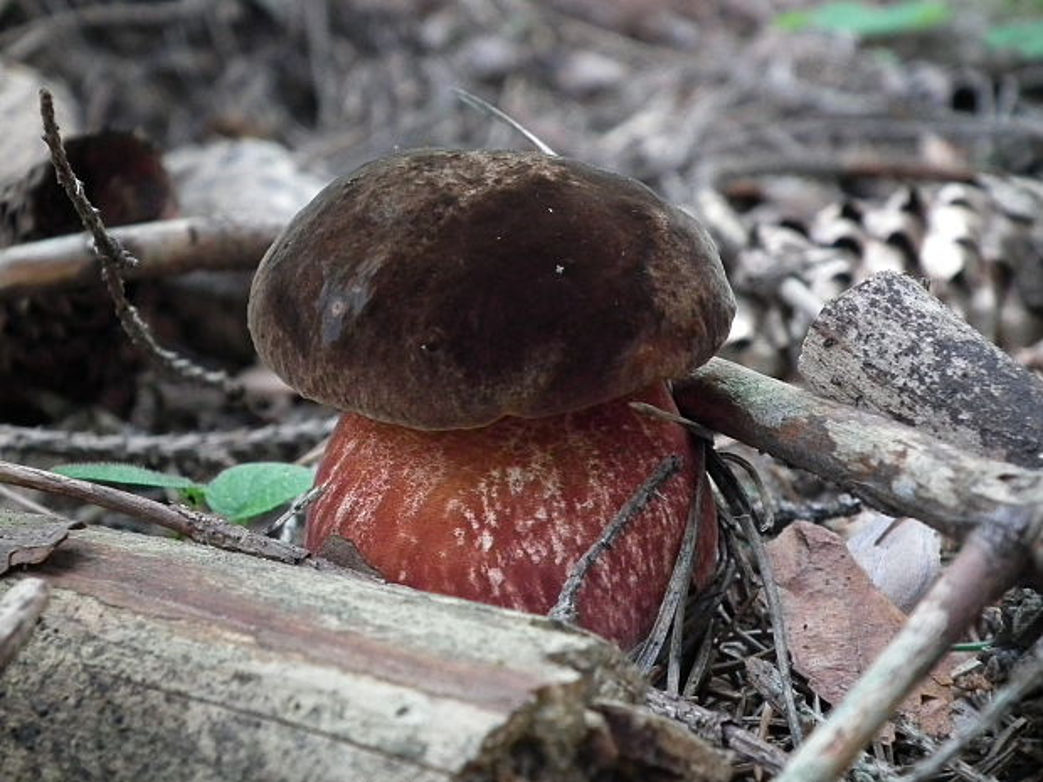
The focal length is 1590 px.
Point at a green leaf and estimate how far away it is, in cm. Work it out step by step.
Location: (123, 475)
Edges: (52, 468), (197, 485)
Apparent span = √((197 − 52)² + (485 − 468)²) = 146 px
Actual span ≈ 2.7 cm
Distance = focal length × actual span / apparent span = 1590 × 2.7 / 146 = 29.4 cm
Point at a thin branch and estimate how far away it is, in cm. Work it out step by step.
Location: (867, 453)
Edges: (682, 382), (1042, 520)
Apparent span = √((1042 − 682)² + (520 − 382)²) = 386 px
Actual span ≈ 6.1 cm
Distance = focal length × actual span / apparent span = 1590 × 6.1 / 386 = 25.1 cm
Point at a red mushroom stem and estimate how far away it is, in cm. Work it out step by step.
Location: (518, 508)
Edges: (320, 498), (714, 522)
Apparent span = √((714 − 320)² + (522 − 498)²) = 395 px
Actual span ≈ 6.8 cm
Distance = focal length × actual span / apparent span = 1590 × 6.8 / 395 = 27.4 cm
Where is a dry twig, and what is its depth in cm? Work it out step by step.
Location: (118, 264)
Edges: (41, 89), (229, 396)
Apparent span = √((229 − 41)² + (396 − 89)²) = 360 px
Actual span ≈ 7.4 cm
Distance = focal length × actual span / apparent span = 1590 × 7.4 / 360 = 32.7 cm
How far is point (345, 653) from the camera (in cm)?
22.2
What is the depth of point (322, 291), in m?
0.26
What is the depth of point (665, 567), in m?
0.28
